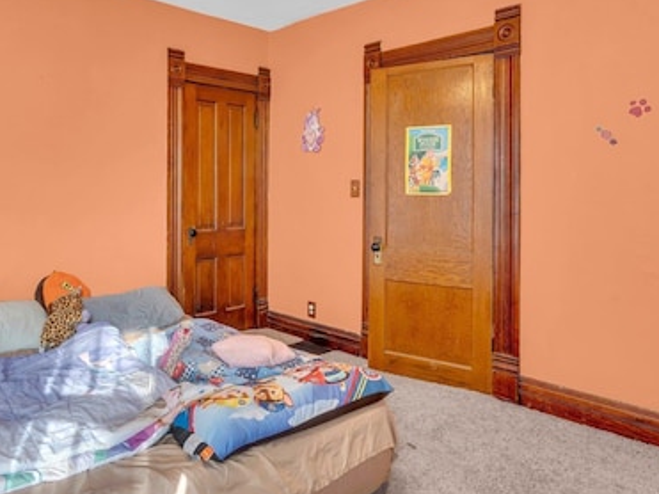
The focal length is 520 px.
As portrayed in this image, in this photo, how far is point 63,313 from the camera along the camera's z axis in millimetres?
2768

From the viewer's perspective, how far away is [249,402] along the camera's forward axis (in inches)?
75.5

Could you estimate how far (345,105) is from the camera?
415 cm

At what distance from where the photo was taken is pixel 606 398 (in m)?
3.18

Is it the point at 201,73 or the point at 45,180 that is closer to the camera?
the point at 45,180

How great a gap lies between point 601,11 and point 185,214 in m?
3.03

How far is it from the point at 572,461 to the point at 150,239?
2930 mm

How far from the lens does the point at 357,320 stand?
422 centimetres

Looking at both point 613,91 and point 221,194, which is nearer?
point 613,91

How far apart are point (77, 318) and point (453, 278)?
240 centimetres

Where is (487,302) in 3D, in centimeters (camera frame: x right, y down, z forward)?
(98, 34, 355)

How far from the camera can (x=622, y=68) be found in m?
2.99

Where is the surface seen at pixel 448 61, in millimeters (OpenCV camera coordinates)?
(784, -1258, 3554)

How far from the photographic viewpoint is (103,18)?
3.39 m

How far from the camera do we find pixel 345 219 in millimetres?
4231

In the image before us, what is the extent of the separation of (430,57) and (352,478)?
275 cm

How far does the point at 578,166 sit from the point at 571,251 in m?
0.49

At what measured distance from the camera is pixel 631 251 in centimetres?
305

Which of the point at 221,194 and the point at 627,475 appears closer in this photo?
the point at 627,475

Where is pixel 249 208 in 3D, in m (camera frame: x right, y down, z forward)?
(-0.73, -0.35, 4.61)

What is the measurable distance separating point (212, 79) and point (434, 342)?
8.78 ft

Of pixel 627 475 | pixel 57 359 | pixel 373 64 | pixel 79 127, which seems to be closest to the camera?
pixel 57 359

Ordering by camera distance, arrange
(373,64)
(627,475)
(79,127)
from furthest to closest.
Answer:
(373,64) > (79,127) > (627,475)
